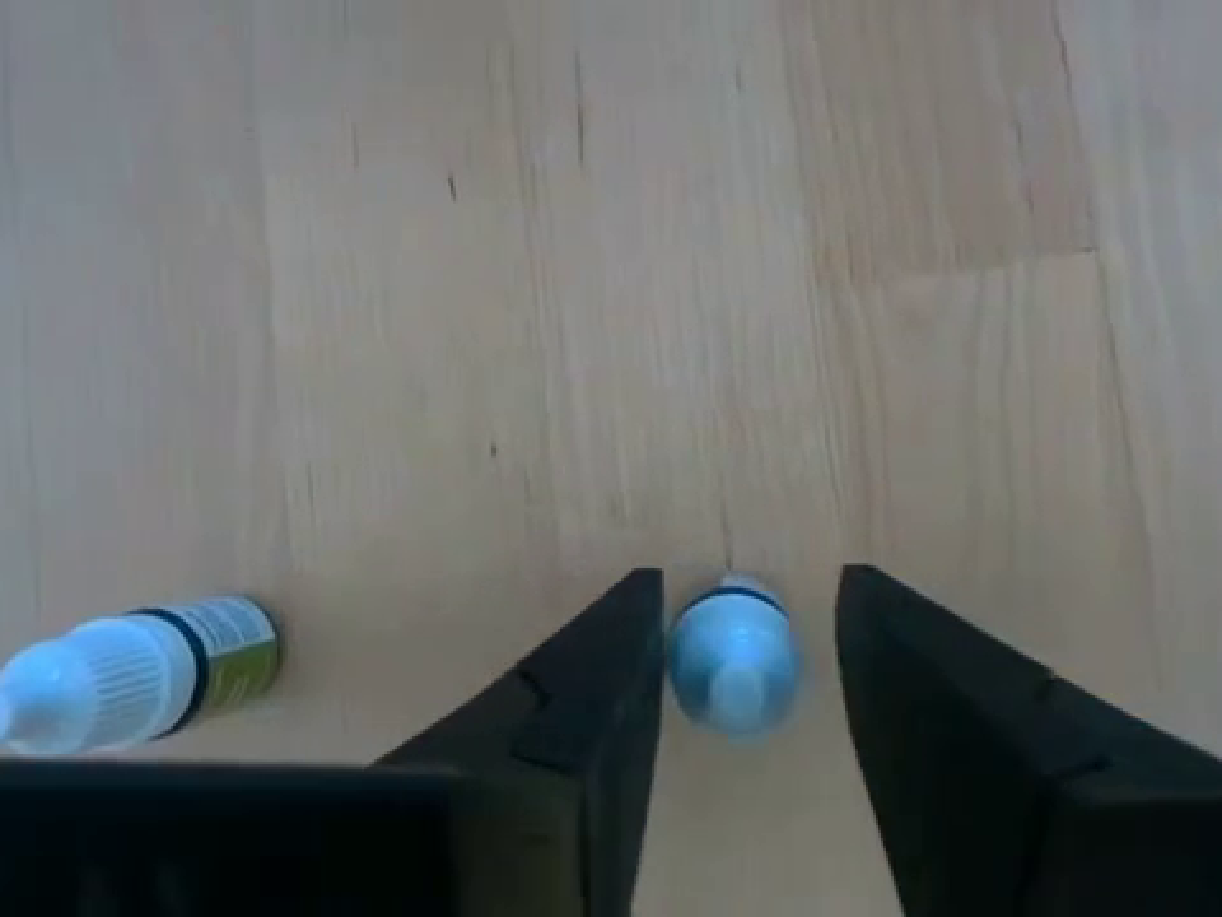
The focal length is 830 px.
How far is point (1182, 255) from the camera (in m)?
0.131
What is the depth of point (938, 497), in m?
0.130
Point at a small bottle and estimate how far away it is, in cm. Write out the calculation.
Location: (100, 689)
Endpoints: (106, 620), (134, 744)
Apparent size = sqrt((134 - 106)^2 + (744 - 620)^2) = 127 px
Physical size: about 1.6 cm
Depth = focal length * physical size / apparent size = 830 * 1.6 / 127 = 10.5 cm
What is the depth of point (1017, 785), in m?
0.060
